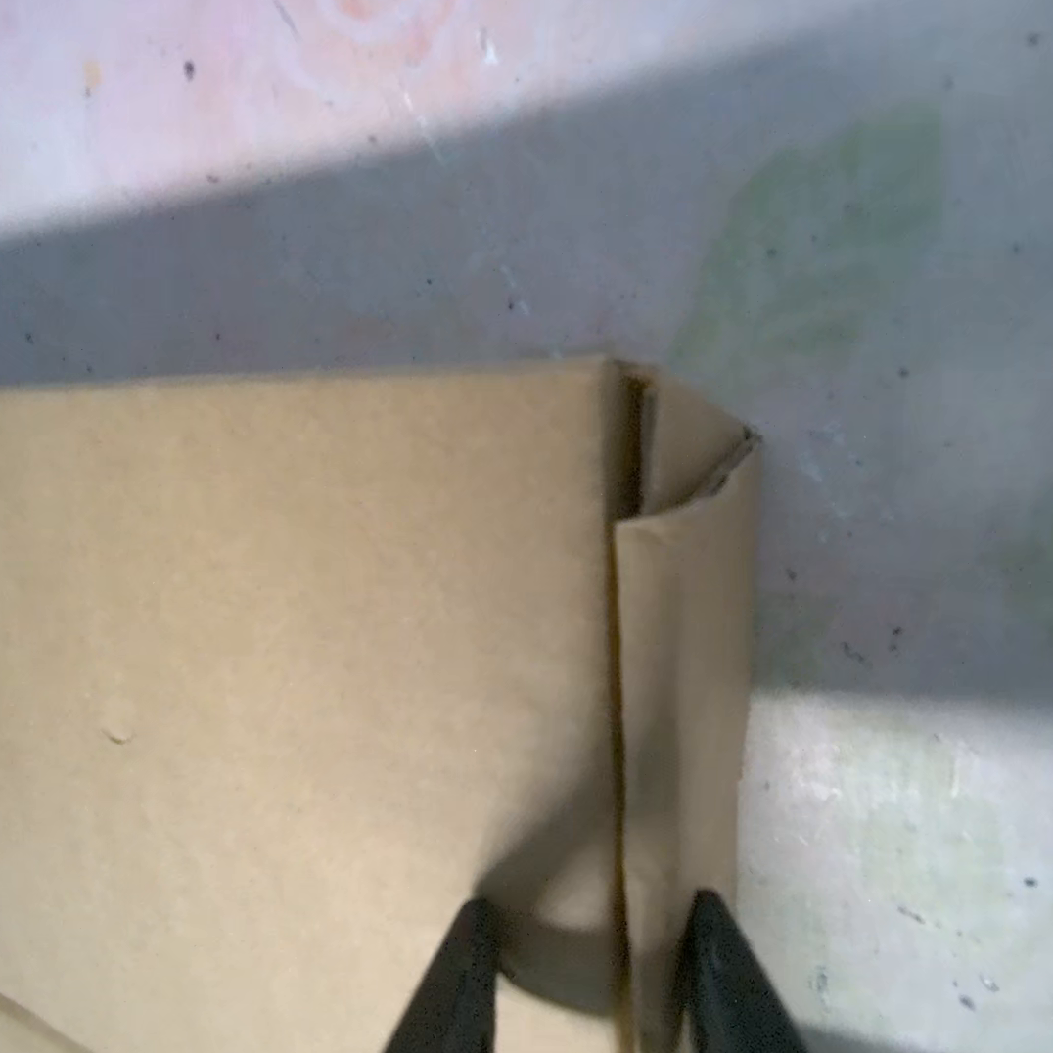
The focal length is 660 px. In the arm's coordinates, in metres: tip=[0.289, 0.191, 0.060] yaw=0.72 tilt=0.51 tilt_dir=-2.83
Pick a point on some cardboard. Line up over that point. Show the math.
Cardboard: pixel (223, 654)
Going straight down, the gripper lands at: (575, 928)
Gap right in the picture ≈ -0.058 m
Gap up in the picture ≈ 0.031 m
Picture right, in the arm's axes = (cos(yaw), sin(yaw)) = (cos(0.72), sin(0.72)) = (0.752, 0.659)
Picture up, in the arm's axes = (-sin(yaw), cos(yaw)) = (-0.659, 0.752)
Move = gap right * picture right + gap up * picture up = -0.058 * (0.752, 0.659) + 0.031 * (-0.659, 0.752) = (-0.064, -0.015) m
Target = tip + move = (0.289, 0.191) + (-0.064, -0.015) = (0.225, 0.176) m
Length of the move = sqrt((-0.064)^2 + (-0.015)^2) = 0.066 m
Lined up before moving (within 0.02 m)? 0.066 >= 0.02, so no
